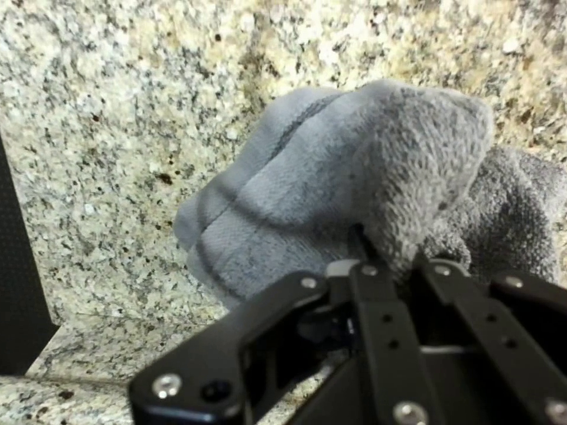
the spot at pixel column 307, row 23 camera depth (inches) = 11.5
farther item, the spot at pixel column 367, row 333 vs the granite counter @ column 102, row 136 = granite counter @ column 102, row 136
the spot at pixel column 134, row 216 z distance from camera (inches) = 15.0
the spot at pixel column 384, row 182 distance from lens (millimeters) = 142
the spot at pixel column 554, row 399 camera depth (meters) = 0.070
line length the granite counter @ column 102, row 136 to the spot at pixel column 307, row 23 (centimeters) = 18.0
